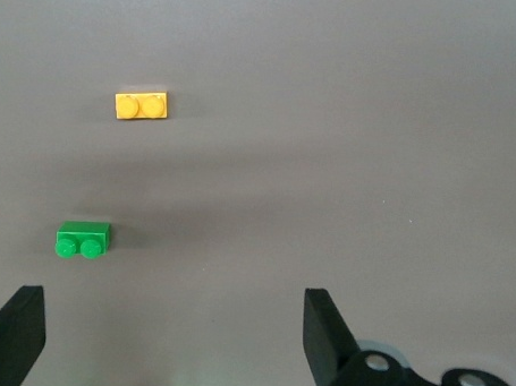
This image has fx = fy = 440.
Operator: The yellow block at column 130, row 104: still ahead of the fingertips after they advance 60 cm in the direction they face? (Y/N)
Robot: N.
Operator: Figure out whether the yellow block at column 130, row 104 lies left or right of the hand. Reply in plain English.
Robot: Relative to the end effector, the yellow block at column 130, row 104 falls on the left.
